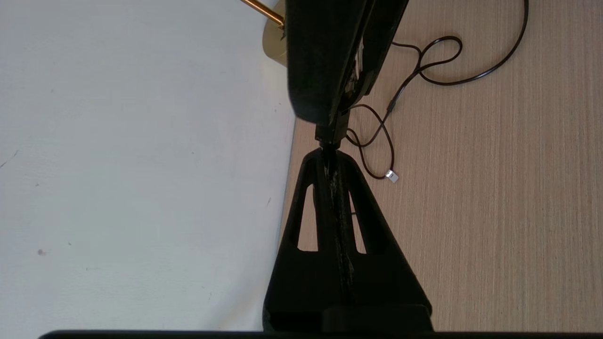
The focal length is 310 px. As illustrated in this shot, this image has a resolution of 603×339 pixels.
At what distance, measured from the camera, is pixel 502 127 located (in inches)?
13.39

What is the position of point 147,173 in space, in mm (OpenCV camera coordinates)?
(-215, 0, 424)

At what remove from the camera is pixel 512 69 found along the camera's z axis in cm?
34.4

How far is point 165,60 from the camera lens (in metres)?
0.447

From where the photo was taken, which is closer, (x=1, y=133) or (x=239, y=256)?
(x=1, y=133)

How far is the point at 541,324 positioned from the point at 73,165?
1.750 feet

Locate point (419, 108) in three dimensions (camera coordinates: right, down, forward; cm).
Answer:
(16.2, -9.1, 42.0)

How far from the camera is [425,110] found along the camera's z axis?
1.351 ft

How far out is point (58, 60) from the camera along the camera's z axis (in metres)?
0.364

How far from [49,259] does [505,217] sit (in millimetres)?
512

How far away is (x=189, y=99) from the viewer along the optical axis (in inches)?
18.40

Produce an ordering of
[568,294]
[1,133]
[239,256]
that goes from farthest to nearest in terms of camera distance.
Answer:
[239,256], [1,133], [568,294]

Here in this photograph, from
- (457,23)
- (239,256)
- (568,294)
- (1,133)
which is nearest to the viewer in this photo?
(568,294)

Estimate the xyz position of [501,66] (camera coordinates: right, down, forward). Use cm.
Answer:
(23.3, -12.6, 35.2)

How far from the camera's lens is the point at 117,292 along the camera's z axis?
39.2 centimetres

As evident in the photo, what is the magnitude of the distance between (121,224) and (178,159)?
0.382ft

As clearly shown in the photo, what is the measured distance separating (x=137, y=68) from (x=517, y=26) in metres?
0.485

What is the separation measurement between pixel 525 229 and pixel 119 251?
47.6 cm

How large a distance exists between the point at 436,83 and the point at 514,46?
9.0 cm

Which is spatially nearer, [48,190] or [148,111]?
[48,190]

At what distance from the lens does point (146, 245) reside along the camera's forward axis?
0.418 meters

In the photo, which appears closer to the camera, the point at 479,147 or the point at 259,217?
the point at 479,147

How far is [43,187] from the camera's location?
349 mm
